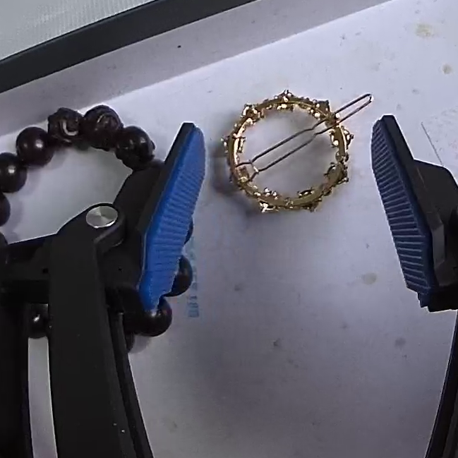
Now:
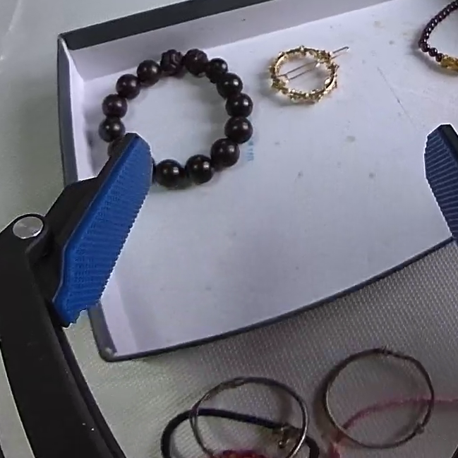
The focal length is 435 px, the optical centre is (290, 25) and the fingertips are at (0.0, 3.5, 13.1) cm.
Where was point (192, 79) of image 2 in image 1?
[101, 155]
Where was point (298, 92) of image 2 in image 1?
[274, 193]
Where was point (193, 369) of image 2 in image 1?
out of view
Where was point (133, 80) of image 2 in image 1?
[12, 164]
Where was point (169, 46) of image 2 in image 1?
[60, 98]
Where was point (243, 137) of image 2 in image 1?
[176, 291]
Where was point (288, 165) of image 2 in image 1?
[257, 328]
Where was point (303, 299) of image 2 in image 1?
out of view
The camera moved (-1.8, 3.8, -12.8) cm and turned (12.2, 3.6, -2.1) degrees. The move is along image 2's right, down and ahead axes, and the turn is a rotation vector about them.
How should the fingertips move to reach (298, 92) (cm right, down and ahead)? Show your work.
Same point in image 1: (274, 193)
Lens distortion: small
Corrected for the turn = (274, 193) rotated by (-12.2, -3.6, 2.1) degrees = (234, 311)
Shift in y = 311 - 92 = 219 px
Pixels from centre = 311 - 25 = 286 px
Depth = (focal length × move down - pixels from centre × move ahead) / shift = (435 × 3.8 - 286 × (-12.8)) / 219 = (1653 - (-3660.8)) / 219 = 5313.8 / 219 = 24.3 cm
Right of the camera = (x - centre x) × depth / focal length = (298 - 290) × 24.3 / 435 = 0.4 cm
Down from the camera = (y - centre y) × depth / focal length = (92 - 25) × 24.3 / 435 = 3.7 cm
Offset = (right, down, depth) - fingertips = (0.4, 3.7, 24.3) - (0.0, 3.5, 13.1) = (0.4, 0.2, 11.2) cm
Between the fingers? no
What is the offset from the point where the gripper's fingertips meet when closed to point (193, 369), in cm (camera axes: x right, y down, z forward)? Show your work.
Same point in image 1: out of view, so can't triangulate
Estimated depth ≈ 13.8 cm
Right of the camera ≈ -4.1 cm
Down from the camera ≈ 14.6 cm
Offset = (right, down, depth) - fingertips = (-4.1, 14.6, 13.8) - (0.0, 3.5, 13.1) = (-4.1, 11.1, 0.7) cm
Between the fingers? no
